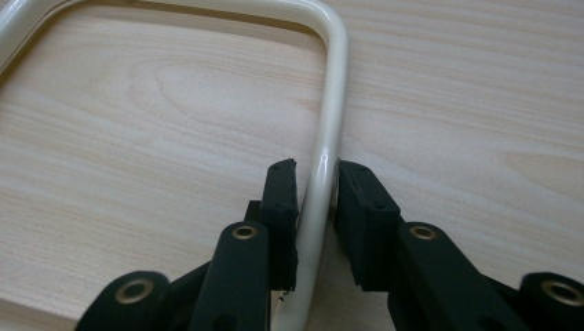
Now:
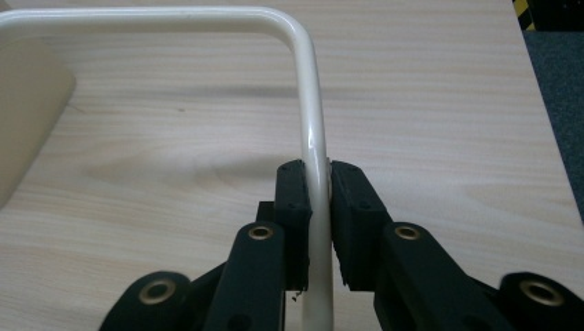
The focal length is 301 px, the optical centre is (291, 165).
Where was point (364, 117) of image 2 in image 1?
[376, 44]
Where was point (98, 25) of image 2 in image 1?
out of view
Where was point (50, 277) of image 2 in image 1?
out of view
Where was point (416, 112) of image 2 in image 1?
[449, 46]
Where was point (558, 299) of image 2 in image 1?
on the gripper
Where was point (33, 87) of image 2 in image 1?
out of view
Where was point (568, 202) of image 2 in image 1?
out of view
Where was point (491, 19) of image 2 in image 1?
out of view
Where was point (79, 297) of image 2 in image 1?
out of view
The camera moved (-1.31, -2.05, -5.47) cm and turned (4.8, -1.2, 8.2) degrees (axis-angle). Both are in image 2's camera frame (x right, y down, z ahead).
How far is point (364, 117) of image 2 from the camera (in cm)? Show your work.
Same point in image 1: (376, 44)
Lens distortion: small
With the camera's turn undone = (376, 44) rotated by (-4.8, 1.2, -8.2) degrees = (364, 61)
Shift in y = 61 − 117 = -56 px
Pixels from centre = 61 − 165 = -104 px
Depth = (focal length × move down − pixels from centre × move ahead) / shift = (301 × (-2.05) − (-104) × (-5.47)) / (-56) = (-617.05 − 568.88) / (-56) = -1185.93 / (-56) = 21.2 cm
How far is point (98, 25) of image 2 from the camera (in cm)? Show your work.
Same point in image 1: out of view, so can't triangulate
Depth ≈ 14.3 cm
